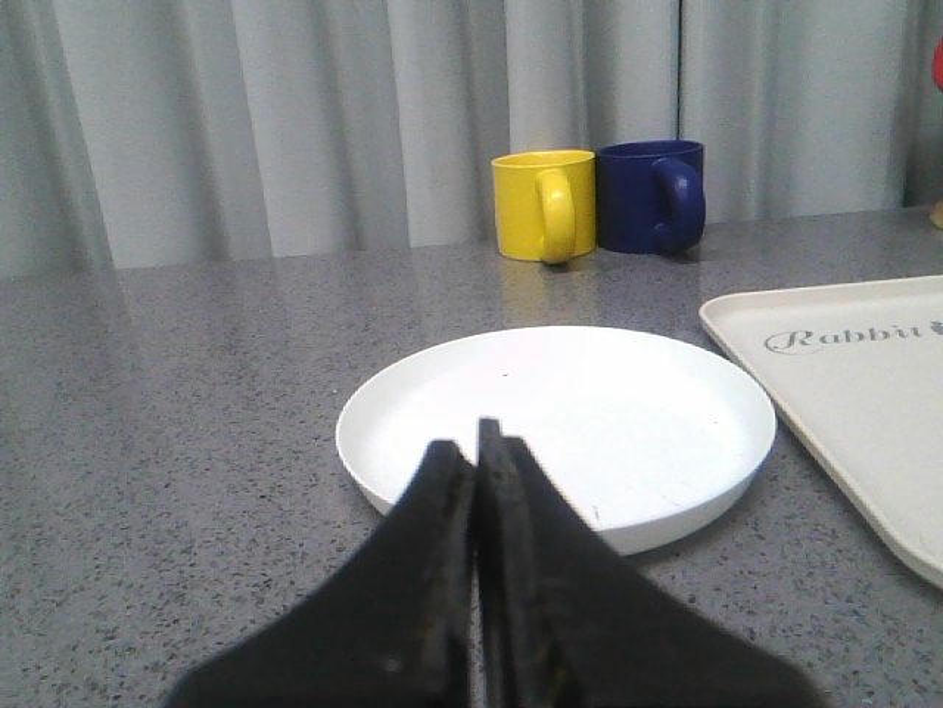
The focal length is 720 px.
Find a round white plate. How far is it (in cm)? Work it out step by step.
Pixel: (650, 431)
Endpoints: (352, 395), (759, 463)
Apparent size = sqrt((759 - 352)^2 + (463 - 395)^2) = 413 px
True size: about 18.0 cm
Distance from the camera = focal length * true size / apparent size = 720 * 18.0 / 413 = 31.4 cm
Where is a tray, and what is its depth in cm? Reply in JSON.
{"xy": [846, 357], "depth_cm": 37.0}
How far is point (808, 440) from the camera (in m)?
0.28
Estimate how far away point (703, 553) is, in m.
0.25
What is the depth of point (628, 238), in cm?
59.5
